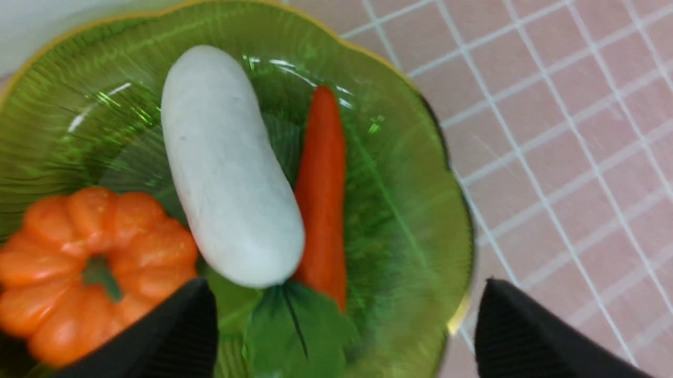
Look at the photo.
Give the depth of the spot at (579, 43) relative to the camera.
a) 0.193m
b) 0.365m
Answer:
b
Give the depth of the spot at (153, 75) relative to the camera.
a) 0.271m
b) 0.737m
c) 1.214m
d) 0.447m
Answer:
a
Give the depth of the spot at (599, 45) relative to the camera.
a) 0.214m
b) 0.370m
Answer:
b
